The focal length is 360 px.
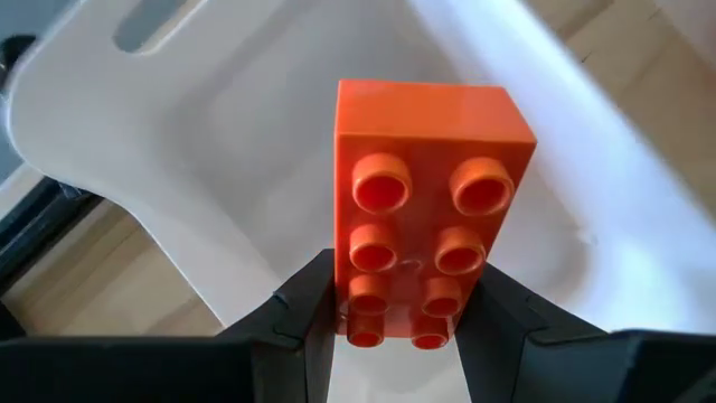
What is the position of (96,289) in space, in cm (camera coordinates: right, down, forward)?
(-14.4, 4.6, 19.6)

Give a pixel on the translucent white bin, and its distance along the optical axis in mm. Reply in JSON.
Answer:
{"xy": [269, 133], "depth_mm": 178}

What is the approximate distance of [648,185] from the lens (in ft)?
0.32

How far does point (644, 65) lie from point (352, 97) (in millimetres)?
164

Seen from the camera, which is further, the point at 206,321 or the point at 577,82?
the point at 206,321

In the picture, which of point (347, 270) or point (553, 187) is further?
point (553, 187)

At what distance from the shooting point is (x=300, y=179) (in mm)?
179

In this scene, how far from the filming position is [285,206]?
0.18m

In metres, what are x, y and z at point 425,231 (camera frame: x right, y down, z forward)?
(0.013, 0.005, 0.071)

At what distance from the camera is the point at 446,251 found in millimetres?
69

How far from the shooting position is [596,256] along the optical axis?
167 mm

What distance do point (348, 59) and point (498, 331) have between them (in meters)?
0.14

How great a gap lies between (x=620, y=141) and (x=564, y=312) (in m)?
0.06

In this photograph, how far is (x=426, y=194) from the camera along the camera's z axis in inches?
2.57

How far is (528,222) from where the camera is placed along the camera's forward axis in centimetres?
16.9

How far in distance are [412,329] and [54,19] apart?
9.35 inches

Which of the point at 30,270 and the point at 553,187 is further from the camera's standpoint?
the point at 30,270

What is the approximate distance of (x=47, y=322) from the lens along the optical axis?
0.661 ft
